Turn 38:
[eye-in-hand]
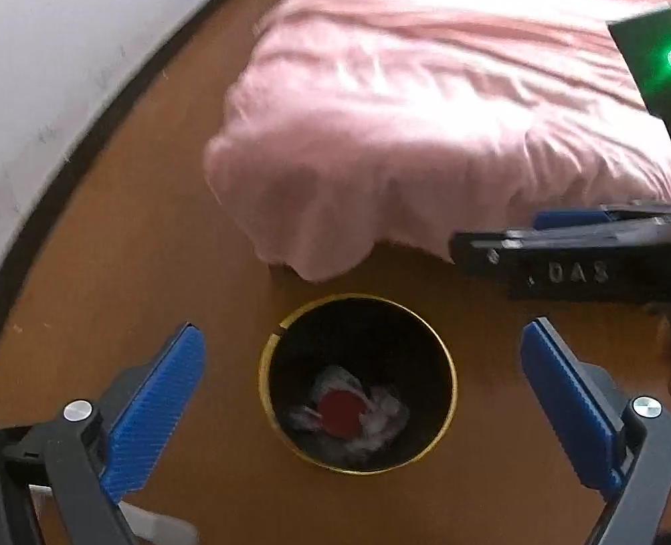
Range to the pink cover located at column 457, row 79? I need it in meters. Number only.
0.589

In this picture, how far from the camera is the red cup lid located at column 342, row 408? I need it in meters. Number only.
0.631

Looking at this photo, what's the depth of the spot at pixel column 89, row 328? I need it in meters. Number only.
0.744

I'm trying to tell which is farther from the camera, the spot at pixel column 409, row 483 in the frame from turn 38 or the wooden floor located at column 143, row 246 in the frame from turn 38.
wooden floor located at column 143, row 246 in the frame from turn 38

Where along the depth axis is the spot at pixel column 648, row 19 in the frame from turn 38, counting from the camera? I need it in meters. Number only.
0.089

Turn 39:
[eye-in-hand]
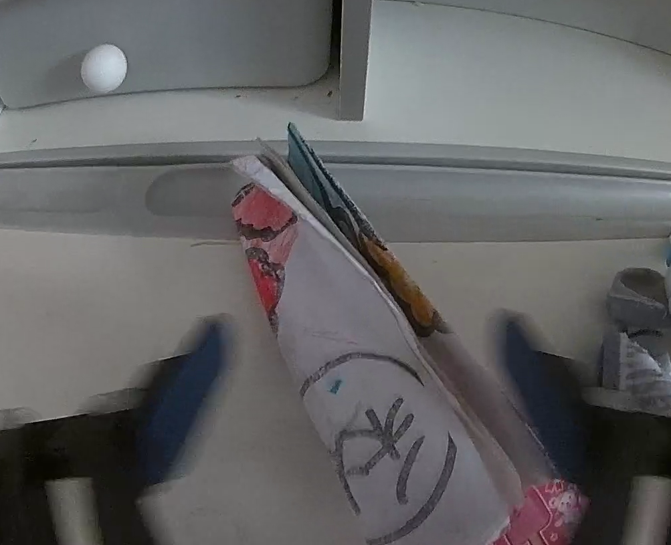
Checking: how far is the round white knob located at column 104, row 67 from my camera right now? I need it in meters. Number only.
0.160

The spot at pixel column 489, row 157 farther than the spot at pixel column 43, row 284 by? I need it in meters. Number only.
0.033

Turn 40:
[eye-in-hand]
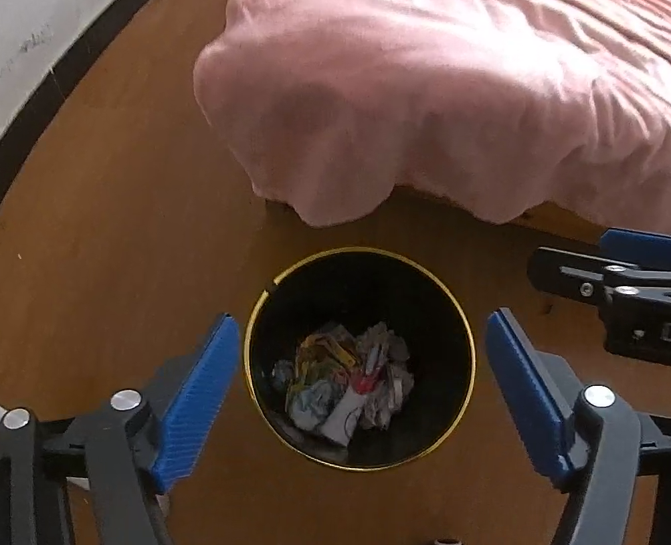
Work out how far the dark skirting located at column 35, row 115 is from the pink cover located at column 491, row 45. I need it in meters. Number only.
0.912

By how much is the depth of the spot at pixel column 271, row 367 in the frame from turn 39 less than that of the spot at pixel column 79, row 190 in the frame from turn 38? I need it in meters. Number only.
0.786

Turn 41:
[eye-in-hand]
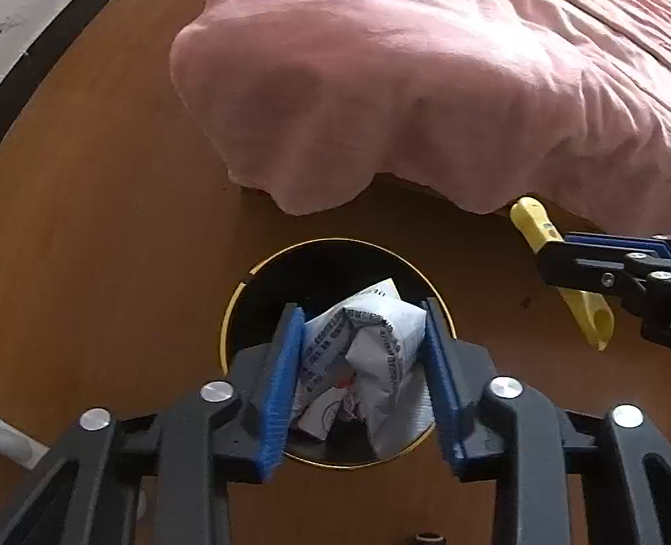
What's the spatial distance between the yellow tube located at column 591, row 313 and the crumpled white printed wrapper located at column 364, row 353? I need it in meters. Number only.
0.112

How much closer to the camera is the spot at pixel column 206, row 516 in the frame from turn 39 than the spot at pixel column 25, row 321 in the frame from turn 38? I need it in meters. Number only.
0.611

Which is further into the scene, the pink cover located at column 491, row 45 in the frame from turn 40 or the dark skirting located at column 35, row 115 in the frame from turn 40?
dark skirting

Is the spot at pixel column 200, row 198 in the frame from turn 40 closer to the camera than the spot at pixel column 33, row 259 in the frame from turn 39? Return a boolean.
False

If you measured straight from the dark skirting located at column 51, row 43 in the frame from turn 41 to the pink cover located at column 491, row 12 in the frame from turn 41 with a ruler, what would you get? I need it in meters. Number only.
0.940

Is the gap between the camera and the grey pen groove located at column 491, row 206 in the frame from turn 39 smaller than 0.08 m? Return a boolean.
False

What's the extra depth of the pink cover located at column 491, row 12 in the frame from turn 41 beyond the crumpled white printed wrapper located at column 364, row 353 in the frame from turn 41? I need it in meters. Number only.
0.291

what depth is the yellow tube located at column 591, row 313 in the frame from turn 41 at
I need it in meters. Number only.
0.151

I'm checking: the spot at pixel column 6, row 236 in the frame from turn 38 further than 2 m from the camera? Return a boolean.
False

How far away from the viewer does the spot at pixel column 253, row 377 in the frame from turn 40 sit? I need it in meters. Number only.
0.410

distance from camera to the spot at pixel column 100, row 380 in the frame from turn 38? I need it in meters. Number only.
0.694

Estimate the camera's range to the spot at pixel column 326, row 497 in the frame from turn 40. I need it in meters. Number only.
0.574

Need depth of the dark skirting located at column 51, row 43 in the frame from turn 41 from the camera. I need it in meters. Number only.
0.682

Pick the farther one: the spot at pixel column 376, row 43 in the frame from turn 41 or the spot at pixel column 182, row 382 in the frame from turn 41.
spot at pixel column 182, row 382 in the frame from turn 41

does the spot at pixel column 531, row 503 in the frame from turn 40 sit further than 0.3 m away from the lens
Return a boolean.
True

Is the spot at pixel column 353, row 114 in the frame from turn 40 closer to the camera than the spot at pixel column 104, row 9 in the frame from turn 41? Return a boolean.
True

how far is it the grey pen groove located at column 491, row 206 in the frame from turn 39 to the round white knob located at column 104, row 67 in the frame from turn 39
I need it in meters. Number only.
0.198

